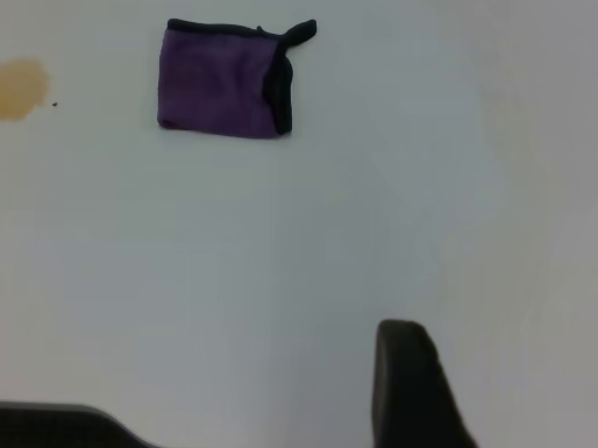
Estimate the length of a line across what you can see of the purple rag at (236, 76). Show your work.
True span ≈ 11.3 cm
Edge pixels: (160, 74), (291, 79)
Span in the image = √((291 − 160)² + (79 − 74)²) = 131 px
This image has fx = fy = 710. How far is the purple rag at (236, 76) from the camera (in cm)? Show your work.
Distance from the camera = focal length × true span / span in the image = 710 × 11.3 / 131 = 61.2 cm
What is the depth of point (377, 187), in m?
0.562
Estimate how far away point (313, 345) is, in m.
0.496
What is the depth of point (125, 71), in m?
0.617
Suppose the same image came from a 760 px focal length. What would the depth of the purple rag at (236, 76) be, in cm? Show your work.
Distance from the camera = focal length × true span / span in the image = 760 × 11.3 / 131 = 65.6 cm
